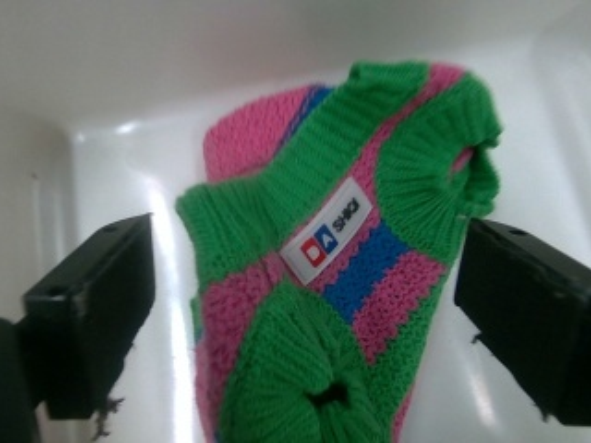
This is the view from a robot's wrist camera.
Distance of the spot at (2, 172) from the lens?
148 mm

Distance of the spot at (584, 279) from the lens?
69 mm

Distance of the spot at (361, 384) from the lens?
119 mm

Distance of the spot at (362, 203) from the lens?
139 mm

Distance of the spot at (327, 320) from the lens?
124 mm

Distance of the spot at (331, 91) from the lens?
137 mm

